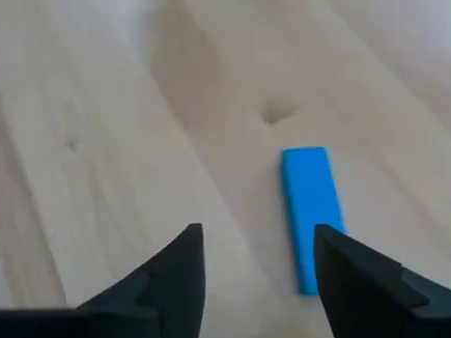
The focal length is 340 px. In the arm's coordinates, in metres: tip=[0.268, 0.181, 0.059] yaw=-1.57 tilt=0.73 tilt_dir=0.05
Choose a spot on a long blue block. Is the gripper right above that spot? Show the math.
Long blue block: pixel (310, 192)
Going straight down, the gripper lands at: (259, 267)
Offset right in the picture ≈ 0.028 m
Offset up in the picture ≈ 0.037 m
Picture right, in the arm's axes = (cos(yaw), sin(yaw)) = (cos(-1.57), sin(-1.57)) = (0.001, -1.000)
Picture up, in the arm's axes = (-sin(yaw), cos(yaw)) = (1.000, 0.001)
Move = offset right × picture right + offset up × picture up = 0.028 × (0.001, -1.000) + 0.037 × (1.000, 0.001) = (0.037, -0.028) m
Goal = tip + move = (0.268, 0.181) + (0.037, -0.028) = (0.305, 0.153) m
Length of the move = √(0.037² + (-0.028)²) = 0.046 m
Lined up (within 0.02 m)? 0.046 ≥ 0.02, so no
